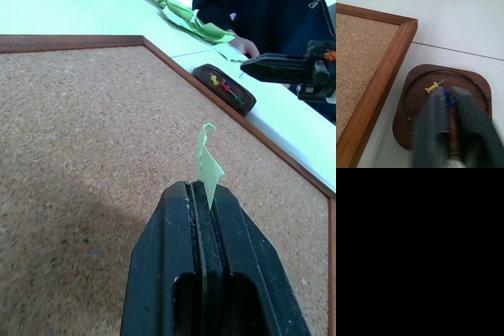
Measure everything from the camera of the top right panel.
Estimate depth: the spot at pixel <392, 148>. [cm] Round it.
12 cm.

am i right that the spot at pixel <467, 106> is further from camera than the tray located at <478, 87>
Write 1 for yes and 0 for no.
0

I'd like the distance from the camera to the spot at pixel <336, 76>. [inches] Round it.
6 in.

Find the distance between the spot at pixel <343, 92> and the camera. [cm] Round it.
14 cm.

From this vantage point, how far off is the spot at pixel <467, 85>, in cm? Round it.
15 cm.

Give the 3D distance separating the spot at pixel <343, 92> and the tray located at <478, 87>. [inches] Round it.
5 in.

